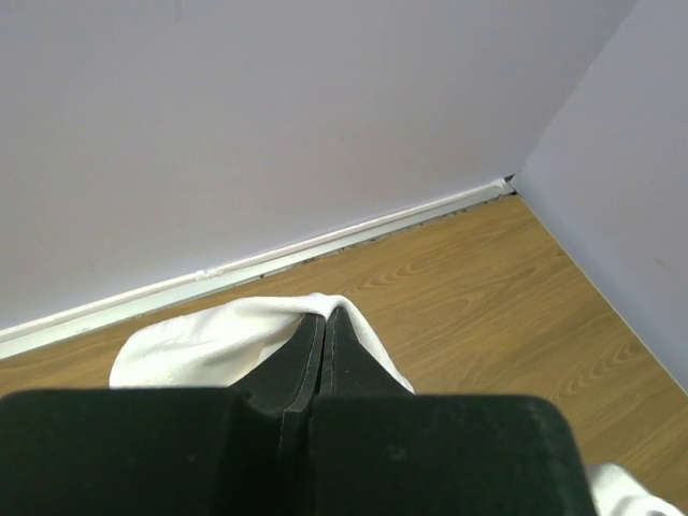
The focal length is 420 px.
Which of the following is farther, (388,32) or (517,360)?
(517,360)

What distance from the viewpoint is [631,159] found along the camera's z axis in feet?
1.89

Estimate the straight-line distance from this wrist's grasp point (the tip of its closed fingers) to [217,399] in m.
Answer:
0.11

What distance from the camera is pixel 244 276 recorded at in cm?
55.0

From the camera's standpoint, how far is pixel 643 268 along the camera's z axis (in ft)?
1.99

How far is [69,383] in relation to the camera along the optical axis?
442 mm

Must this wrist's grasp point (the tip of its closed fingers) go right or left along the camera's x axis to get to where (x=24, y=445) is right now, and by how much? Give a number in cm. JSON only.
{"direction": "left", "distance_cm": 1.8}

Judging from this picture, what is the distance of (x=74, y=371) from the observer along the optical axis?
44.9 centimetres

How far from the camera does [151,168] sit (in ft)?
1.25

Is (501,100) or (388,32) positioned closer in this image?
(388,32)

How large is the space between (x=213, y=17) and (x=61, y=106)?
128 millimetres

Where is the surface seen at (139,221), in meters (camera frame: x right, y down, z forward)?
(-0.212, -0.042, 0.428)

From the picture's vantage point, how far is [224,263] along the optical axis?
552 mm

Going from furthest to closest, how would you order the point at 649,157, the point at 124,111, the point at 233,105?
the point at 649,157, the point at 233,105, the point at 124,111

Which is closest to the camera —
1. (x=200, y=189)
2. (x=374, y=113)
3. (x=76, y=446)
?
(x=76, y=446)

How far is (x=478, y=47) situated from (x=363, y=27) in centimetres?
15.6

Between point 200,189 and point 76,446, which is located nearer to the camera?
point 76,446

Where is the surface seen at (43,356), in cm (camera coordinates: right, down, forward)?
(-33.0, 10.1, 45.2)

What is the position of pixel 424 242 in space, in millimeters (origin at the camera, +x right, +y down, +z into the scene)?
(115, -31, 627)

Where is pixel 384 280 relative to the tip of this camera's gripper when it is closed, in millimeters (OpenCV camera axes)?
(58, 4, 430)

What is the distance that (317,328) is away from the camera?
119mm

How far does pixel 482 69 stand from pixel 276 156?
258mm

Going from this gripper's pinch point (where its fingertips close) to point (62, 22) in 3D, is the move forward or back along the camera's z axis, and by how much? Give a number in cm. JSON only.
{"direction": "forward", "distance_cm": 11.4}

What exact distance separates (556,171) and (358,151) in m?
0.38

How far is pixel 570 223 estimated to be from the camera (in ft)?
2.27

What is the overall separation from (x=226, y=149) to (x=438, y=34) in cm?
23.7

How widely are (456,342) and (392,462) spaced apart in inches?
21.24
